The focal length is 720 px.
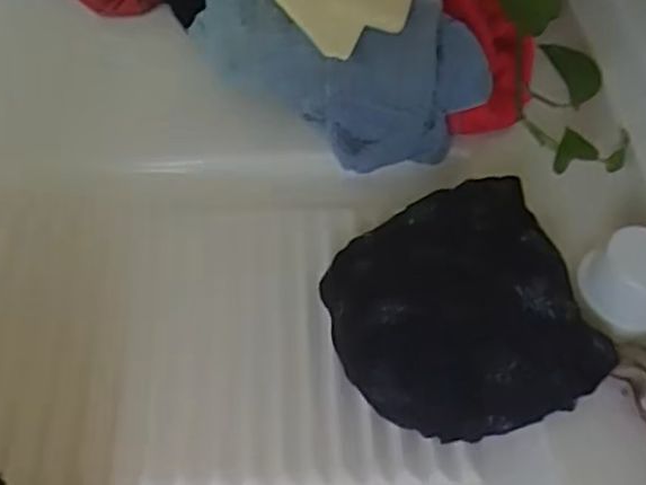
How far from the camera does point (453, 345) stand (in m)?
0.364

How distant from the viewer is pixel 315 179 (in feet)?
1.682

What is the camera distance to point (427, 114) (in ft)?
1.680

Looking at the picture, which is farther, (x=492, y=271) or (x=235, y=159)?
(x=235, y=159)

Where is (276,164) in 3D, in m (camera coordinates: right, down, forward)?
(-0.033, -0.056, 0.521)

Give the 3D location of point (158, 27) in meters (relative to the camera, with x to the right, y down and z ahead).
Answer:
(-0.144, -0.188, 0.634)

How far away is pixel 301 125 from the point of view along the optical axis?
1.723 feet

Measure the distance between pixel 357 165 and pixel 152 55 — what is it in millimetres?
238

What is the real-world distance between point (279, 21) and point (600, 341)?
30.7 cm

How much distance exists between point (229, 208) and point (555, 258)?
0.725 ft

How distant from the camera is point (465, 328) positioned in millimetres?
364

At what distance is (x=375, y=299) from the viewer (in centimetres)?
38.1

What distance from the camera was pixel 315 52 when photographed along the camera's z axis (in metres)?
0.503

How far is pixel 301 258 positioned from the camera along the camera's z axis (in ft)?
1.753

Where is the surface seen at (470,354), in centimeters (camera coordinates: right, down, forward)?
(7.4, 5.7, 36.3)

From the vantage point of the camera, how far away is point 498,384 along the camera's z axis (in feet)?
1.183

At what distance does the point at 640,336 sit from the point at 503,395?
0.113m

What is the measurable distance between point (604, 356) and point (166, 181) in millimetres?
305

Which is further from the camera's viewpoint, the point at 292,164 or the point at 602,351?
the point at 292,164

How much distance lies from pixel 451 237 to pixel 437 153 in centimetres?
15.1

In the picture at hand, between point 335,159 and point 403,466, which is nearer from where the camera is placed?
point 403,466
